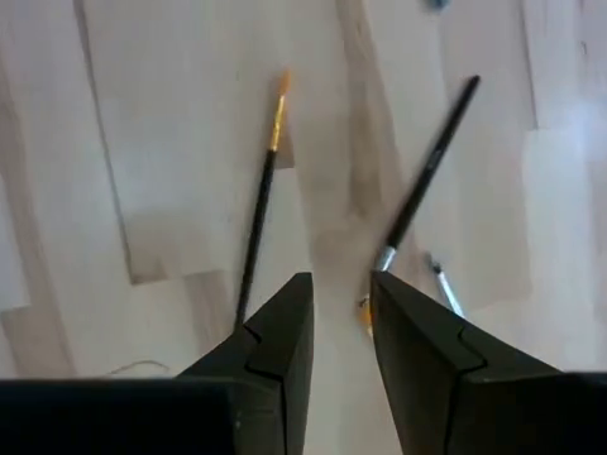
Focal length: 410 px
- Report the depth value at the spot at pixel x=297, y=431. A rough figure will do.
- 76 millimeters
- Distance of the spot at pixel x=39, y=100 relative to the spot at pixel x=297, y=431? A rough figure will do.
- 184 millimeters
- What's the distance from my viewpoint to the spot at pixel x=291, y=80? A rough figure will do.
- 205 millimeters
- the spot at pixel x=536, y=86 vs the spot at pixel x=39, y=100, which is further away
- The spot at pixel x=536, y=86
